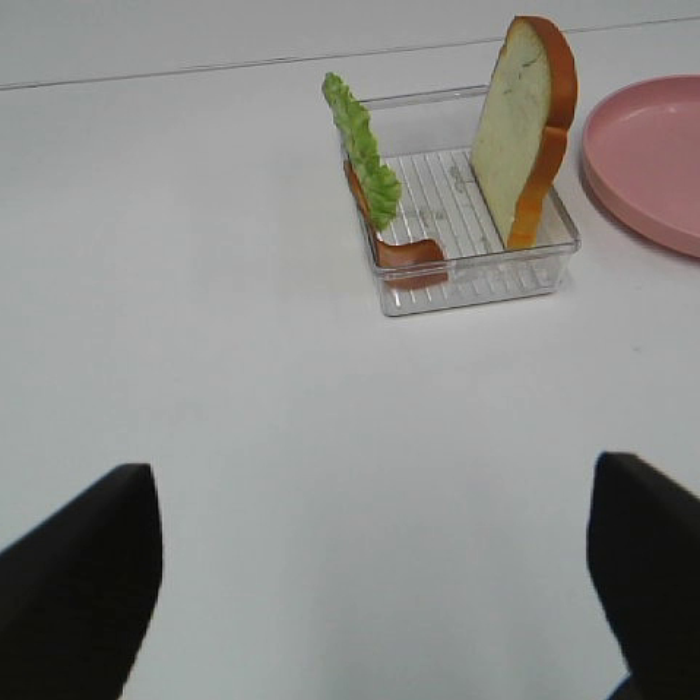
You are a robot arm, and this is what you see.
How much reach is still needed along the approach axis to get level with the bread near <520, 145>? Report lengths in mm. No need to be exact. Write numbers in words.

Three hundred eighty-five millimetres

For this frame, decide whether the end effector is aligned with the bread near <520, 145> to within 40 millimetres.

Nope

